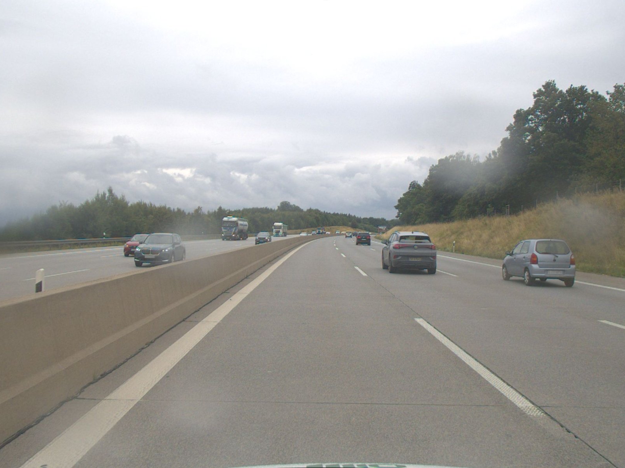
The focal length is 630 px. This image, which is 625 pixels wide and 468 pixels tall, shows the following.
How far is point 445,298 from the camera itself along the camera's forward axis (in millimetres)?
15101

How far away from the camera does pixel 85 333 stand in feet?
20.8

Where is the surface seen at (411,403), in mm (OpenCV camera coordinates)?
(900, 1472, 5743)

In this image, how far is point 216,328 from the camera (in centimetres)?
989

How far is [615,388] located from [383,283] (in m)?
12.9

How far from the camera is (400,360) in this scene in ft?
24.9

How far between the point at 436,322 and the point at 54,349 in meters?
7.08

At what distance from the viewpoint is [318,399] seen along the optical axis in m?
5.69

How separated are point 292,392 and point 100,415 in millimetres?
1769

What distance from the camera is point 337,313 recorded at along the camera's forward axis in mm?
11999

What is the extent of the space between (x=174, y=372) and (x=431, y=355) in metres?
3.24

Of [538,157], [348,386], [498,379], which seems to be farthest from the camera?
[538,157]

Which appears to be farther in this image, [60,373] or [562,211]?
[562,211]

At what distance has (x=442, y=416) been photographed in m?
5.27

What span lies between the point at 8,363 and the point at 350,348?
4627mm

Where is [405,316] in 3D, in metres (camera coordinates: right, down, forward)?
(1.73, 1.48, 11.77)

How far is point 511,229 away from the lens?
199ft

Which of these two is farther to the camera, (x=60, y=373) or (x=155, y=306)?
(x=155, y=306)

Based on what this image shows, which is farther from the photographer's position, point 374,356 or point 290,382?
point 374,356

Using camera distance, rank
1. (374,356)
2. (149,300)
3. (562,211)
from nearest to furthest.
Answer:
(374,356), (149,300), (562,211)

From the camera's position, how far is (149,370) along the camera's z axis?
22.7 feet

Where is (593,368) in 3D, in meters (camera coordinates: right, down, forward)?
(3.32, 1.52, 7.41)

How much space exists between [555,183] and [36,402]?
78893 mm
